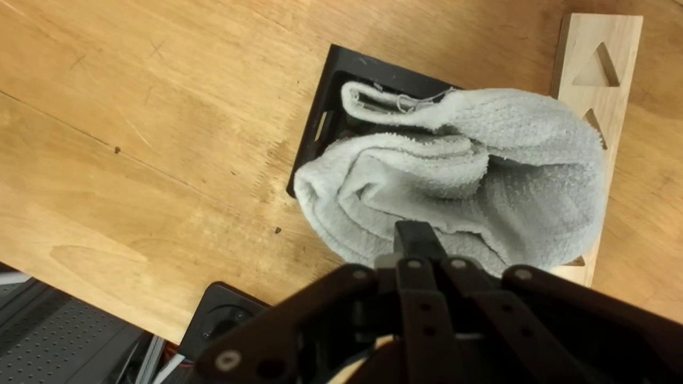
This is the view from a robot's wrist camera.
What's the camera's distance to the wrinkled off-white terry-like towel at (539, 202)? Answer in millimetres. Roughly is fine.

approx. 190 millimeters

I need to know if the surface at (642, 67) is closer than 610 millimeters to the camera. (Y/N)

Y

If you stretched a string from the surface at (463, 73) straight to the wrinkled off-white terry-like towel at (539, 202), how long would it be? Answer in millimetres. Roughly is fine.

approx. 157 millimeters

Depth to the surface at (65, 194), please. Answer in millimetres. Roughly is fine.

approx. 345 millimeters

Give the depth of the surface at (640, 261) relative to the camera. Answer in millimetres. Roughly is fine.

approx. 338 millimeters

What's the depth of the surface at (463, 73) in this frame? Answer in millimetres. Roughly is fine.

approx. 311 millimeters

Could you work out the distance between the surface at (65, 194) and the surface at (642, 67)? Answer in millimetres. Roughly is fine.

approx. 490 millimeters

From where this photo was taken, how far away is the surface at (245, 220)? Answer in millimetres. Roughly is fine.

approx. 344 millimeters

